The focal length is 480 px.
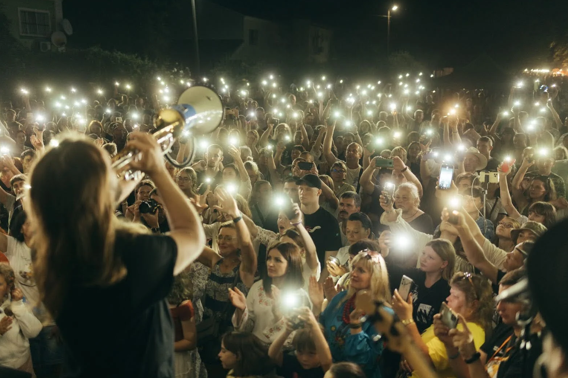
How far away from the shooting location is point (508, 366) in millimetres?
2382

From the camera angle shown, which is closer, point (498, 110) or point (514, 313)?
point (514, 313)

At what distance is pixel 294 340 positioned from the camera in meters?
3.59

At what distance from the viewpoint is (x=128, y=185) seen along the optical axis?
7.19ft

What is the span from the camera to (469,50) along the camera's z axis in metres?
33.5

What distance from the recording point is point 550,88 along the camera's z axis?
18665 millimetres

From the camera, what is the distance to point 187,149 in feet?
25.6

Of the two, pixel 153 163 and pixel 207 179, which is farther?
pixel 207 179

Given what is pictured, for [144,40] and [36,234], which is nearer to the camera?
[36,234]

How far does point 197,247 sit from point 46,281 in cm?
59

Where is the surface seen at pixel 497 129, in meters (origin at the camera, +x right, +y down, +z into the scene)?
(5.74, -1.60, 12.93)

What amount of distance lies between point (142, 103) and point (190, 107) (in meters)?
16.0

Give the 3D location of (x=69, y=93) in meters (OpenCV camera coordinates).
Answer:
(-10.69, -4.78, 23.85)

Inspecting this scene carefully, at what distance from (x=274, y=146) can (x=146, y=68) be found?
1934 centimetres

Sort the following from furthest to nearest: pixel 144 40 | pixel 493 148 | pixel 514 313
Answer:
pixel 144 40
pixel 493 148
pixel 514 313

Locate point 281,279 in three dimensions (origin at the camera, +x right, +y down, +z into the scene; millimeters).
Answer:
(-24, 791, 4190)

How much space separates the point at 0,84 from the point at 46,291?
2489cm

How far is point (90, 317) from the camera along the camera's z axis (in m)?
1.85

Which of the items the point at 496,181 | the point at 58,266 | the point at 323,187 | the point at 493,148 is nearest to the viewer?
the point at 58,266

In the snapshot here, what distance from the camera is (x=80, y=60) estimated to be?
86.9 feet

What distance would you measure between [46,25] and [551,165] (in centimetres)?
3515

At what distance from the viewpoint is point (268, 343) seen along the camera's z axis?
3.92 meters

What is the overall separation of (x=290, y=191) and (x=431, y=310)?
8.78ft
